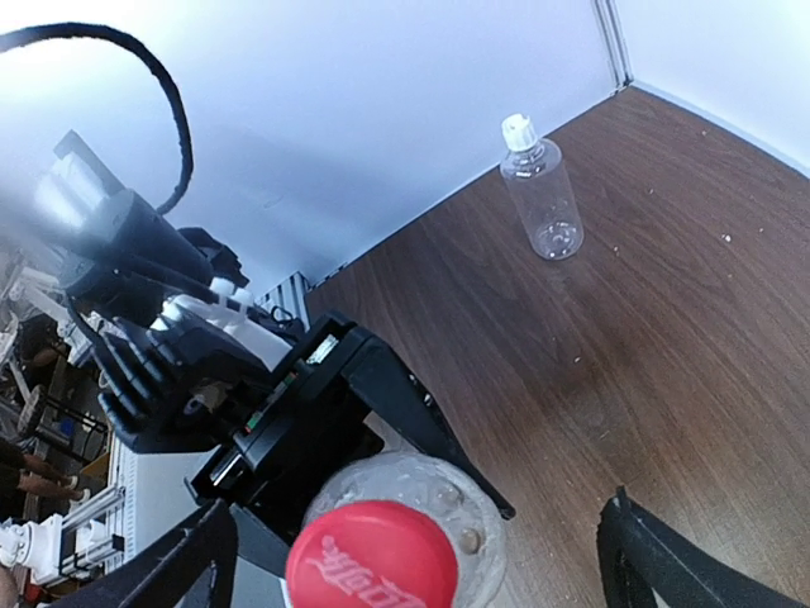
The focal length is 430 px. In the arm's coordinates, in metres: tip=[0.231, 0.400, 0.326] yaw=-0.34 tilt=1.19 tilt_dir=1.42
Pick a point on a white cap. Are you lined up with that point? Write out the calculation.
White cap: pixel (522, 138)
Spot straight below the gripper: (577, 578)
Gap right in the picture: about 0.061 m (measured in the arm's xy plane; from this camera angle, the point appears left of the landing spot)
Gap up in the picture: about 0.360 m
Picture right, in the arm's axes = (cos(yaw), sin(yaw)) = (cos(-0.34), sin(-0.34)) = (0.943, -0.333)
Picture up, in the arm's axes = (-sin(yaw), cos(yaw)) = (0.333, 0.943)
Move = gap right * picture right + gap up * picture up = 0.061 * (0.943, -0.333) + 0.360 * (0.333, 0.943) = (0.177, 0.319) m
Goal = tip + move = (0.231, 0.400) + (0.177, 0.319) = (0.408, 0.719) m
Distance to move = sqrt(0.177^2 + 0.319^2) = 0.365 m
Lined up (within 0.02 m)? 0.365 >= 0.02, so no
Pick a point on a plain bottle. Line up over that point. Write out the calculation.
Plain bottle: pixel (533, 170)
Spot straight below the gripper: (577, 578)
Gap right in the picture: about 0.061 m (measured in the arm's xy plane; from this camera angle, the point appears left of the landing spot)
Gap up in the picture: about 0.353 m
Picture right, in the arm's axes = (cos(yaw), sin(yaw)) = (cos(-0.34), sin(-0.34)) = (0.943, -0.333)
Picture up, in the arm's axes = (-sin(yaw), cos(yaw)) = (0.333, 0.943)
Move = gap right * picture right + gap up * picture up = 0.061 * (0.943, -0.333) + 0.353 * (0.333, 0.943) = (0.175, 0.313) m
Goal = tip + move = (0.231, 0.400) + (0.175, 0.313) = (0.406, 0.713) m
Distance to move = sqrt(0.175^2 + 0.313^2) = 0.359 m
Lined up before moving (within 0.02 m)? 0.359 >= 0.02, so no
